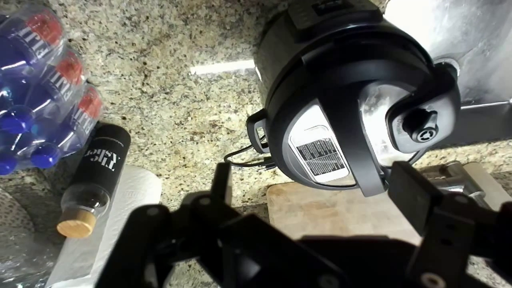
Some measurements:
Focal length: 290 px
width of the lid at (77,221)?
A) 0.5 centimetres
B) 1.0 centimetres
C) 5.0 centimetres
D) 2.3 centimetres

C

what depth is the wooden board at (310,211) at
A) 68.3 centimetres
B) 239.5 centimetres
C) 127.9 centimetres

A

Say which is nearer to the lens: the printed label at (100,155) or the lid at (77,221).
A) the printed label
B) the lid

B

